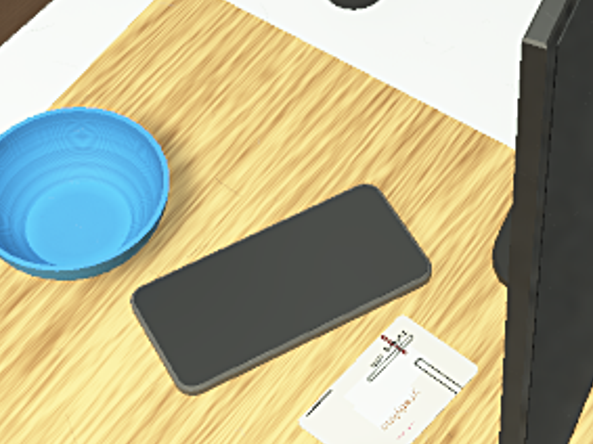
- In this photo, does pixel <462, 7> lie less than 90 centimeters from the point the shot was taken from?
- no
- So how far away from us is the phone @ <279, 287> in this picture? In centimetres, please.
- 105.4 centimeters
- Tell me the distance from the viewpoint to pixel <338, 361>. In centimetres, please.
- 103.5 centimeters
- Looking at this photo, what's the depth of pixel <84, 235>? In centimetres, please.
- 108.6 centimeters
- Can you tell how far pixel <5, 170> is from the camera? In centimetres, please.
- 109.2 centimeters
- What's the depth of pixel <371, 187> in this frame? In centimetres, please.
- 108.8 centimeters
